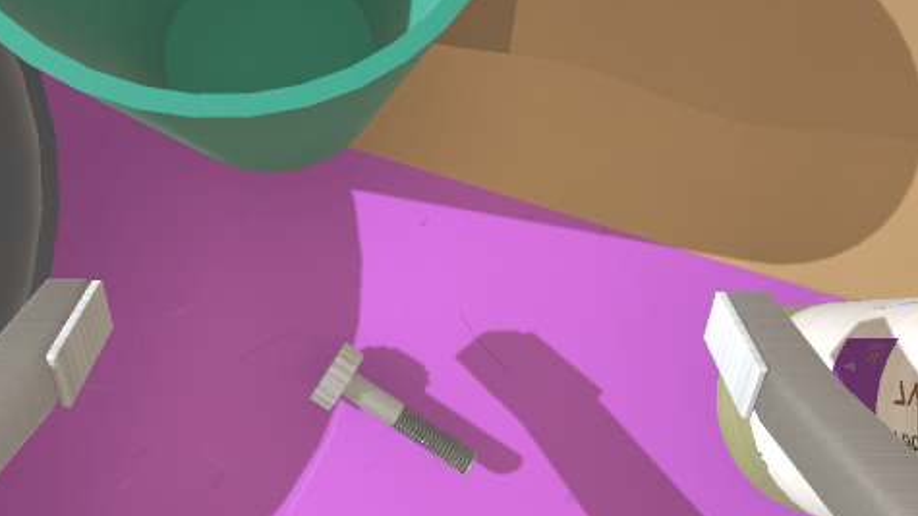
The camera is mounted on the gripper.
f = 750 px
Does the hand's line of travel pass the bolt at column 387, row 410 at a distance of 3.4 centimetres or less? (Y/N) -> N
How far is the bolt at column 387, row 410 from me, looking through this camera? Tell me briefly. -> The estimated depth of the bolt at column 387, row 410 from the camera is 16.5 centimetres.
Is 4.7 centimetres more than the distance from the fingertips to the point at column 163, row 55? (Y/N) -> N
